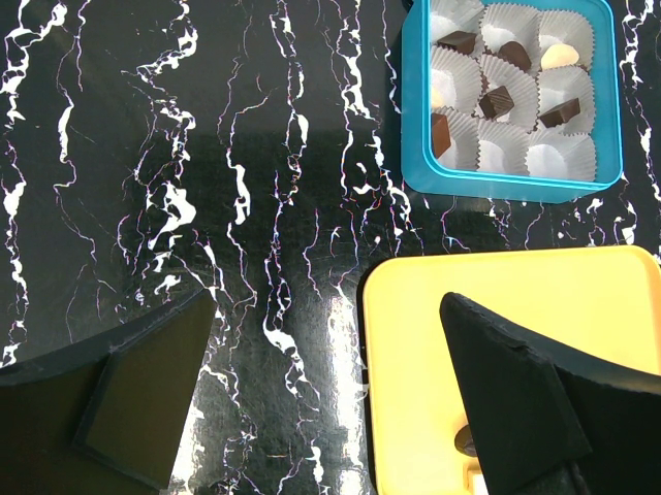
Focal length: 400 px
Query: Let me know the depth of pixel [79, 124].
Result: 33.0 cm
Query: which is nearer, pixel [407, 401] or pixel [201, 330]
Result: pixel [201, 330]
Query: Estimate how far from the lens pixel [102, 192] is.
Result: 32.7 cm
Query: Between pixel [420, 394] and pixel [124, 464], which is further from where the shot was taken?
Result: pixel [420, 394]
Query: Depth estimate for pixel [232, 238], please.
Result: 34.1 cm
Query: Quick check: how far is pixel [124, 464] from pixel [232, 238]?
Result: 26.3 cm
